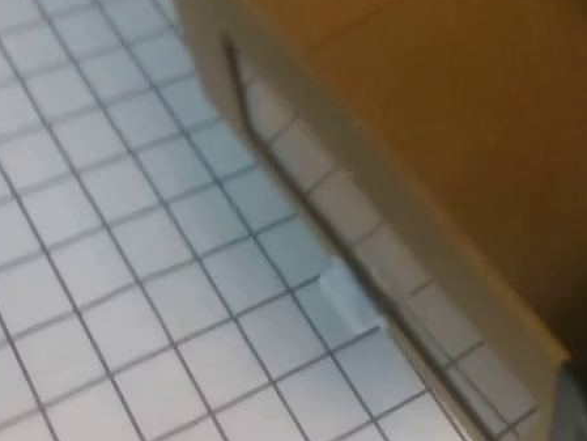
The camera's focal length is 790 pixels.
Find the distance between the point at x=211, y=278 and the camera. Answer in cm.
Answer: Around 48.4 cm.
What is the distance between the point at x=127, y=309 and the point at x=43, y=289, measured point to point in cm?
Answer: Estimated: 5.0 cm.
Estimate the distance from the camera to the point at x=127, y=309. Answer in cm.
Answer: Maybe 46.8 cm.
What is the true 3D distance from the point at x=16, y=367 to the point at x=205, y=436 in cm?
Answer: About 11.2 cm.
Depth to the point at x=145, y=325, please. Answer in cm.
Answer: Roughly 46.3 cm.
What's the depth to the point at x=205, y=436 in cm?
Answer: Around 42.0 cm.
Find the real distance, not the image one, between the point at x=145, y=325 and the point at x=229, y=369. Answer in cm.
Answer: They're about 5.7 cm apart.
